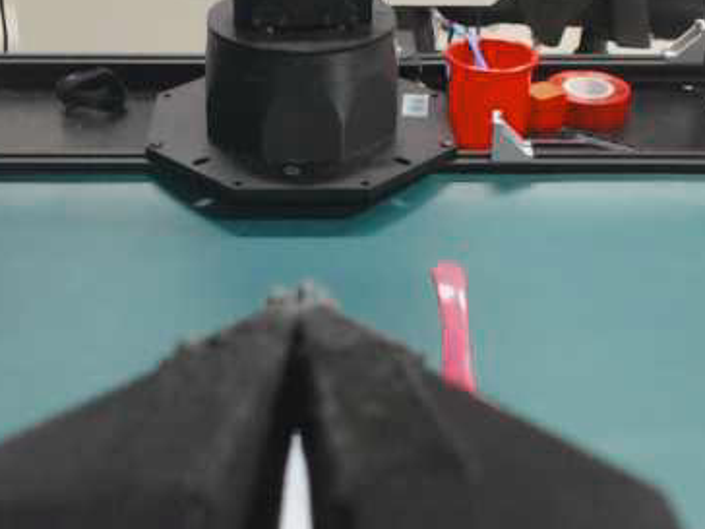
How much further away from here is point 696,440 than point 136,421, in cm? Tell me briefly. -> Taking point 136,421 as the reference, point 696,440 is farther away by 49 cm.
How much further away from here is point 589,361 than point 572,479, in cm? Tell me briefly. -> Taking point 572,479 as the reference, point 589,361 is farther away by 55 cm.
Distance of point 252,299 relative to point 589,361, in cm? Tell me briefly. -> The straight-line distance between point 589,361 and point 252,299 is 18 cm.
